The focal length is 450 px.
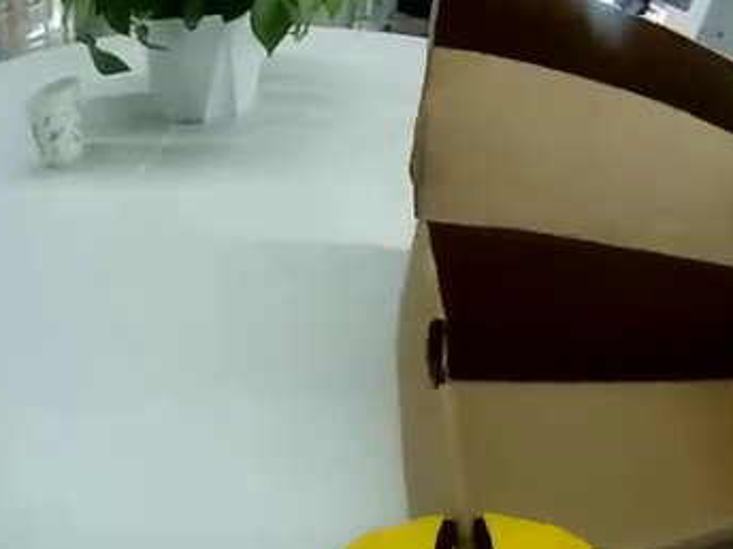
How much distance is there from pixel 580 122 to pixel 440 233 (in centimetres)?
12.0

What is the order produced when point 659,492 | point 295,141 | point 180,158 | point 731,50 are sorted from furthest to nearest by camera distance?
point 731,50 → point 295,141 → point 180,158 → point 659,492

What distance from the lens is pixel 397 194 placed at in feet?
1.284

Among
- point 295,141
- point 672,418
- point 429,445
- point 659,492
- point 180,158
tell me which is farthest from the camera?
point 295,141

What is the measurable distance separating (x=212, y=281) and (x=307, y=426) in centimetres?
12.6

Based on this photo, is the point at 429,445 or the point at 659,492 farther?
the point at 659,492

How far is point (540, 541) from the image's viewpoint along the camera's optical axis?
0.081 m

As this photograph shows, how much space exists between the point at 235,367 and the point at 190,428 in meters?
0.045

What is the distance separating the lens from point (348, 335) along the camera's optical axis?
0.882 ft

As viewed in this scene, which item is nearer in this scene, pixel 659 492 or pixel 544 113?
pixel 659 492

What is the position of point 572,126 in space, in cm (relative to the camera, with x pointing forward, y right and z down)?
(23.2, 11.4, -8.9)

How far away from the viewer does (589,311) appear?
225mm

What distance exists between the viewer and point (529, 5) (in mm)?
229

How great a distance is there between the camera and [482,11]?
0.237 meters

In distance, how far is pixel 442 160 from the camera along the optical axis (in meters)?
0.218

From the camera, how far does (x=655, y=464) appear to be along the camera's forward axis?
0.626 feet

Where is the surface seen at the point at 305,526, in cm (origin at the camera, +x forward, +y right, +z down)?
(18.1, -3.3, 11.2)

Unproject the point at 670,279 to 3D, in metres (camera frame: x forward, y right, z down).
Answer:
(0.209, 0.167, 0.000)

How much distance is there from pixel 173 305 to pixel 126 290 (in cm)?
4.3

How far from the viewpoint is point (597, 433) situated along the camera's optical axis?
0.207m

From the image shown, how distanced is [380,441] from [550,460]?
0.288 ft

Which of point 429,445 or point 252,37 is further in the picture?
point 252,37

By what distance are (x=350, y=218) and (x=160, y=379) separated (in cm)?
19.3
